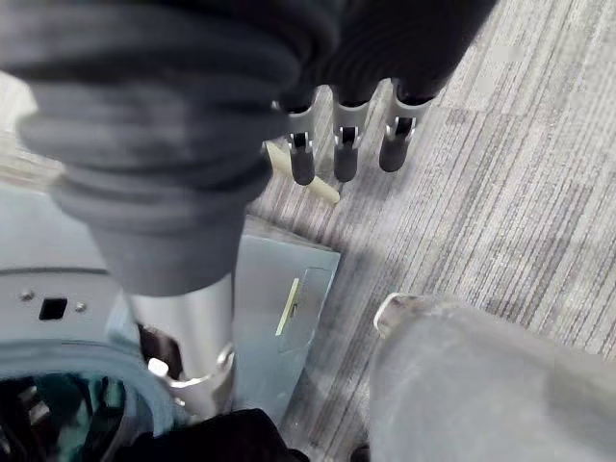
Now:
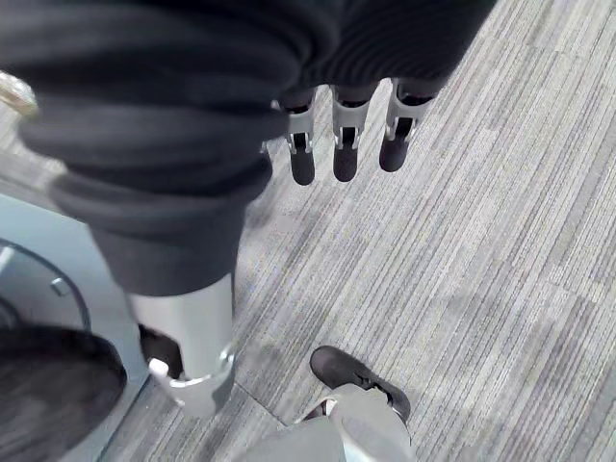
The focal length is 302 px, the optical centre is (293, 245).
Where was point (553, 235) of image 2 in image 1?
out of view
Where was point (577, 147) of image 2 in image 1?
out of view
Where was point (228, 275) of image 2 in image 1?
on the gripper
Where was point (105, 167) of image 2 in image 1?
on the gripper
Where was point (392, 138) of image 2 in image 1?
on the gripper
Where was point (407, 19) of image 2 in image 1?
on the gripper
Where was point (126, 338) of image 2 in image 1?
[272, 354]
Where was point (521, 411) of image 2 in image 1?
out of view
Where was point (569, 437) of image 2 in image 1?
out of view
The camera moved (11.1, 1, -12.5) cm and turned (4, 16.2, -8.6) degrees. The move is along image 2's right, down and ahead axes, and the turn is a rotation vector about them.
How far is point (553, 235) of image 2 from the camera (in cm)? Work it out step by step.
Same point in image 1: out of view, so can't triangulate
Depth by eye ≈ 52.4 cm
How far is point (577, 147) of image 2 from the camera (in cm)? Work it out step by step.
Same point in image 1: out of view, so can't triangulate
Depth by eye ≈ 55.0 cm
